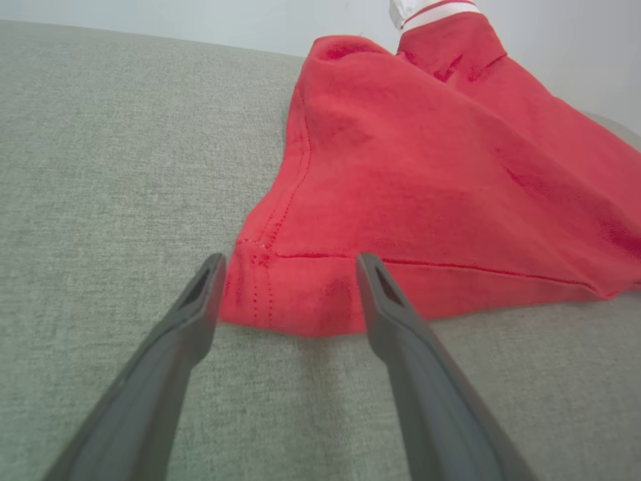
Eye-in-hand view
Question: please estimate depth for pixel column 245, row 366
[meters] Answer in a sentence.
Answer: Measured from the camera, pixel column 245, row 366 is 0.114 meters away.

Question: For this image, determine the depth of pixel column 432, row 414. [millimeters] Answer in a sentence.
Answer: Pixel column 432, row 414 lies at roughly 63 millimeters from the camera.

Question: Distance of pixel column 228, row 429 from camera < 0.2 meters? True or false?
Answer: True

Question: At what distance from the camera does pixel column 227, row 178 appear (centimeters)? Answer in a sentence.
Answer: From where the picture was taken, pixel column 227, row 178 is about 17.0 centimeters away.

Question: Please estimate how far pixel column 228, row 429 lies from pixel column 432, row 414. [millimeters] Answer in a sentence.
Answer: As the crow flies, pixel column 228, row 429 to pixel column 432, row 414 is 70 millimeters.

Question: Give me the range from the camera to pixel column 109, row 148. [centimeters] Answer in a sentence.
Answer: Looking through the camera, pixel column 109, row 148 is about 16.1 centimeters away.

